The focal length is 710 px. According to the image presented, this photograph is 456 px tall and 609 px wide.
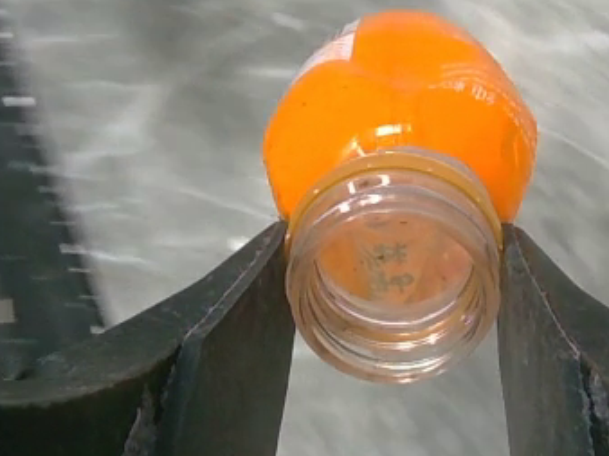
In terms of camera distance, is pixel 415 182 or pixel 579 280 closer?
pixel 415 182

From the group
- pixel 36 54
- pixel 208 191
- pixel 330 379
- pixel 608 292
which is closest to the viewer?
pixel 608 292

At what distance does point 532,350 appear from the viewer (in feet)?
0.304

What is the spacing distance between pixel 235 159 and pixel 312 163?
0.648 feet

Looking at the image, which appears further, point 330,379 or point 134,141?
point 134,141

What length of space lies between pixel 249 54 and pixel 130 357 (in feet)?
0.892

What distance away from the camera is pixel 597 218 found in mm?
289

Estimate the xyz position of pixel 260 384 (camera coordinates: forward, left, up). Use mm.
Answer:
(118, 6, -24)

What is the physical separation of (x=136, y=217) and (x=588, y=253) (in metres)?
0.207

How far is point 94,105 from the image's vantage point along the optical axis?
1.182ft

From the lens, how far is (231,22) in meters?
0.343

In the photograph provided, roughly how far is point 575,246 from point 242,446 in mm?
221

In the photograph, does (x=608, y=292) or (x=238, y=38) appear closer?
(x=608, y=292)

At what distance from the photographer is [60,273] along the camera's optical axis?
1.174 ft

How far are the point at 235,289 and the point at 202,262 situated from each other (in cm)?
23.3

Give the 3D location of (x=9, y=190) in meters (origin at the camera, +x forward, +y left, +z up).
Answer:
(0.368, 0.141, 0.020)

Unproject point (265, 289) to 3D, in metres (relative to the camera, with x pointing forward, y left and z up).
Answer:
(0.120, 0.006, -0.010)

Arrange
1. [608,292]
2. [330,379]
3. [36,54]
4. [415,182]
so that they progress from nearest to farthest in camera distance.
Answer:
[415,182] < [608,292] < [330,379] < [36,54]

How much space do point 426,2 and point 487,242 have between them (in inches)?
8.50

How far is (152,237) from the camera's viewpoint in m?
0.347

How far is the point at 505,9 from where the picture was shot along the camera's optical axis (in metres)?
0.305

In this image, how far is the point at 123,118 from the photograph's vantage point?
1.166ft

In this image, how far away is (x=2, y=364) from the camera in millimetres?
361
